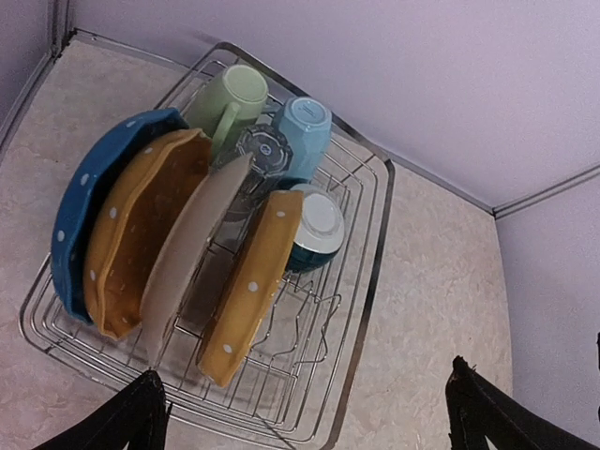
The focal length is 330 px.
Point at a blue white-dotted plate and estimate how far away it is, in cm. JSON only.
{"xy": [103, 164], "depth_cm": 17.0}
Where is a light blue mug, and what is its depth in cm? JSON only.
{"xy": [303, 119], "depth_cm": 36.5}
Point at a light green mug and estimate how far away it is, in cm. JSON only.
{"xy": [230, 103], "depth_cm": 33.4}
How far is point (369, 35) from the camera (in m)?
0.42
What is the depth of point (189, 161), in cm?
29.6
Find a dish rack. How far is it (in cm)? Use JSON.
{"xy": [284, 400], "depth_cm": 38.0}
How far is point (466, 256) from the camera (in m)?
0.72
